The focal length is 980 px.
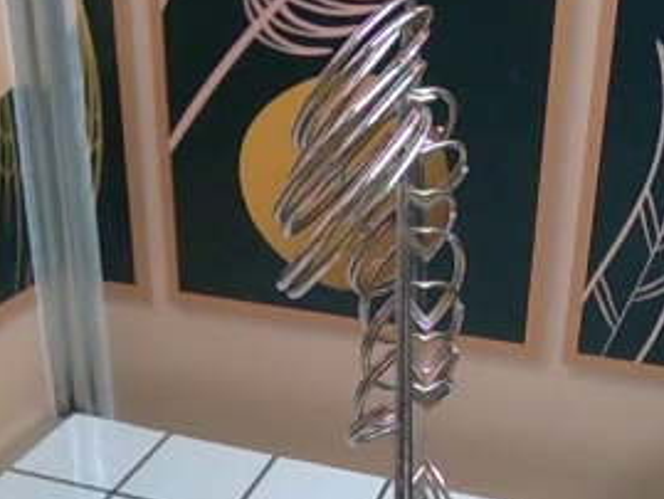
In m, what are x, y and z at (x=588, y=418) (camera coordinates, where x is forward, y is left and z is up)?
(0.777, -0.209, -0.138)

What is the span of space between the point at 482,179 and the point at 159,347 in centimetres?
34.6

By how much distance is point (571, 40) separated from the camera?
690mm

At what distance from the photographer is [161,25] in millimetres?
799

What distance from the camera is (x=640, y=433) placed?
0.764m

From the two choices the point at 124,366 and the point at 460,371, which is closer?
the point at 460,371

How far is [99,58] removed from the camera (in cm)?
82.7

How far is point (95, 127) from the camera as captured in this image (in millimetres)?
851

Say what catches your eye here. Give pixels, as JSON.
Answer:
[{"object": "keyring", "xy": [396, 238]}]

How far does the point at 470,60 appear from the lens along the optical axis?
722 mm

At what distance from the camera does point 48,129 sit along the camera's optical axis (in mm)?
838

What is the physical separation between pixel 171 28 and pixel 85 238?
0.680ft

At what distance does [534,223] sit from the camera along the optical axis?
74.5cm

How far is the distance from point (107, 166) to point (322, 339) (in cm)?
23.8

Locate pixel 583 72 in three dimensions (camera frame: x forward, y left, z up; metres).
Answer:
(0.695, -0.180, 0.125)

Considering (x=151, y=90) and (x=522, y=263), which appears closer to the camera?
(x=522, y=263)

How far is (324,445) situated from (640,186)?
36.1 cm

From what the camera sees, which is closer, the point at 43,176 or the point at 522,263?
the point at 522,263
